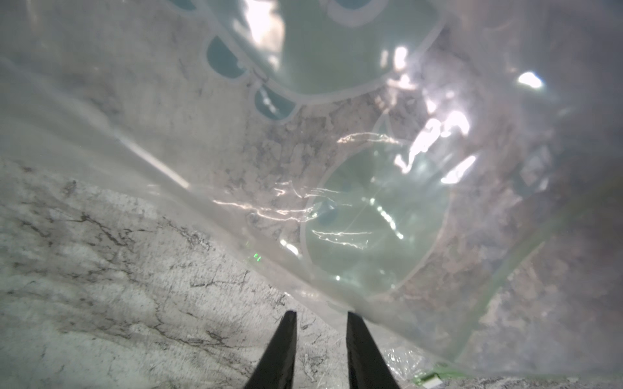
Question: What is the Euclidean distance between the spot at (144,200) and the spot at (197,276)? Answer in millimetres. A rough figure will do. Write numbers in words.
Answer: fifty-seven millimetres

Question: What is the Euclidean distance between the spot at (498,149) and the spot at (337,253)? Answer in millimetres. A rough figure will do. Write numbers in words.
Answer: one hundred twenty-nine millimetres

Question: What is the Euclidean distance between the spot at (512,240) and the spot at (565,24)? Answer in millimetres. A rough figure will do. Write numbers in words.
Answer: one hundred thirty-six millimetres

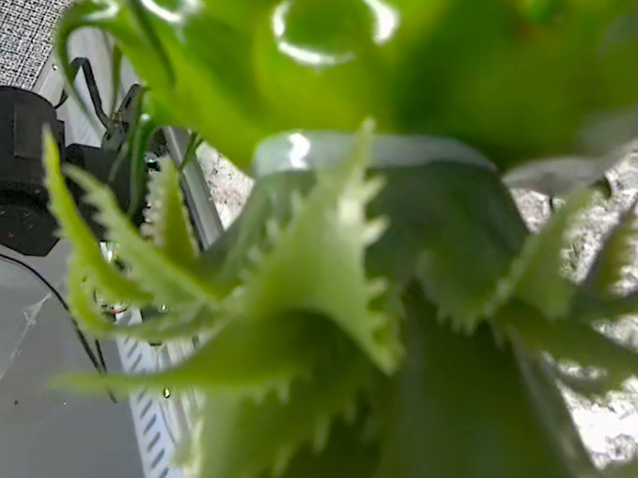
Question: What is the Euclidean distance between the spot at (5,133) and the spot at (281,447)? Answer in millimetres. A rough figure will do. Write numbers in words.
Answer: three hundred ninety-seven millimetres

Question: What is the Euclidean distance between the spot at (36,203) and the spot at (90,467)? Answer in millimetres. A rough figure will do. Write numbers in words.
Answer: two hundred millimetres

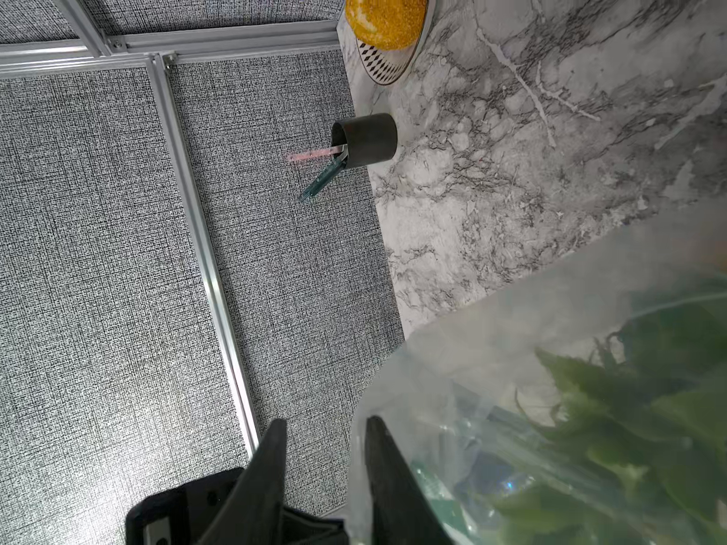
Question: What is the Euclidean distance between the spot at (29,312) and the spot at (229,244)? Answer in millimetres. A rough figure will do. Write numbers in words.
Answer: three hundred eighty-nine millimetres

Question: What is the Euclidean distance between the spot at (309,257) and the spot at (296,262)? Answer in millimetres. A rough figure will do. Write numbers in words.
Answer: thirty-two millimetres

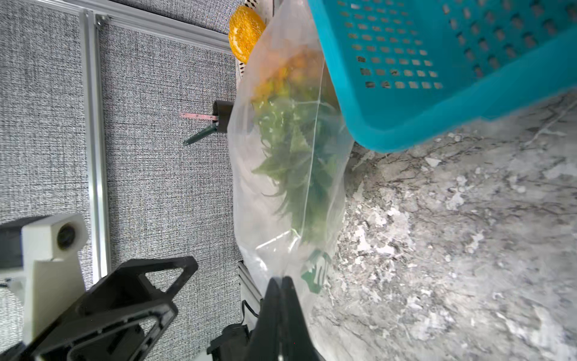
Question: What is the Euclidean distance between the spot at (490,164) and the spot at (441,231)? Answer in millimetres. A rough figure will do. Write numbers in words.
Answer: sixty-five millimetres

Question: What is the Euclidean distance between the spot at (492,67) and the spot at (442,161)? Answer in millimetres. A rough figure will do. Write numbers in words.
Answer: seventy-two millimetres

